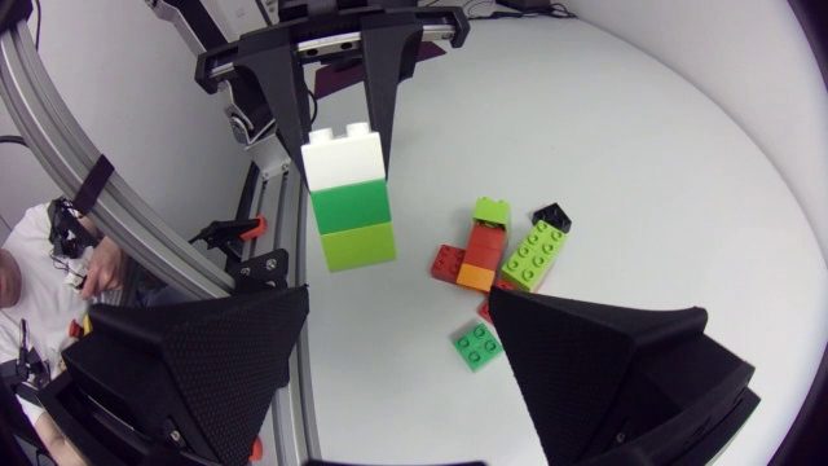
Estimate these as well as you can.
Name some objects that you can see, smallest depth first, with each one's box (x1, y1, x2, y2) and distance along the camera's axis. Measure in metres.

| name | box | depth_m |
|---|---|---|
| green toy block | [310, 179, 391, 234] | 0.119 |
| black plastic part | [361, 13, 423, 177] | 0.123 |
| lime green toy block | [321, 223, 396, 272] | 0.126 |
| green toy block | [454, 324, 503, 372] | 0.224 |
| lime green toy block | [501, 220, 567, 291] | 0.227 |
| orange toy block | [457, 263, 496, 293] | 0.252 |
| lime green toy block | [472, 197, 510, 232] | 0.254 |
| red toy block | [463, 242, 502, 271] | 0.257 |
| red toy block | [468, 224, 506, 251] | 0.262 |
| red toy block | [431, 245, 464, 283] | 0.279 |
| black plastic part | [532, 203, 572, 233] | 0.282 |
| black plastic part | [228, 249, 289, 294] | 0.300 |

